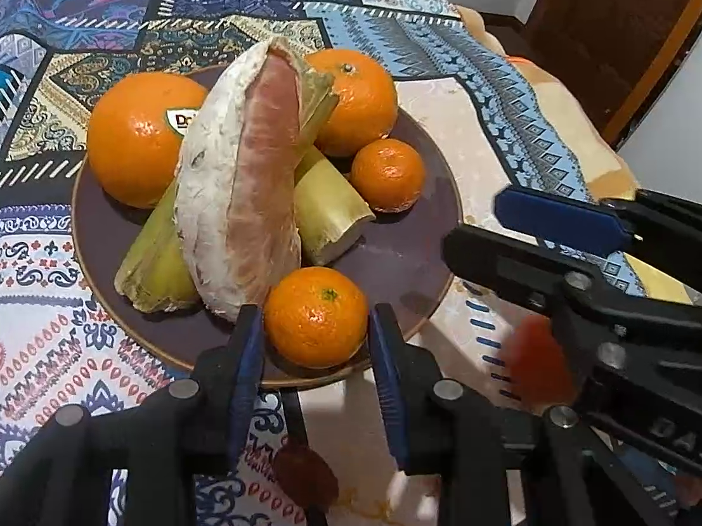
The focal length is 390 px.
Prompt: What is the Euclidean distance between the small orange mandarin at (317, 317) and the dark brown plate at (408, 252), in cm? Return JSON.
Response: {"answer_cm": 8.8}

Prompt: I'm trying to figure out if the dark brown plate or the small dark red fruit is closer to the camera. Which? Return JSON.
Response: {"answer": "small dark red fruit"}

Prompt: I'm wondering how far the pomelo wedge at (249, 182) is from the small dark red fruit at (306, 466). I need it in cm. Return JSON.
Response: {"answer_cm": 10.3}

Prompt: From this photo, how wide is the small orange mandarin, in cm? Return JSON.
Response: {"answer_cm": 3.1}

